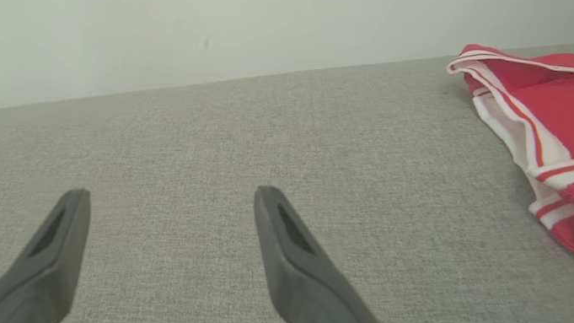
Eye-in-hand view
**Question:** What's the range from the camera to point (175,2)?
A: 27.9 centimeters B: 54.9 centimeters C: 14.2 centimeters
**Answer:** B

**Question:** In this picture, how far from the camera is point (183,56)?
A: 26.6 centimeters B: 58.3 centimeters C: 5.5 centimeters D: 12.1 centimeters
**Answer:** B

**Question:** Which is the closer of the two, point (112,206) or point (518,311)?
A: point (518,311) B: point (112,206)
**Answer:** A

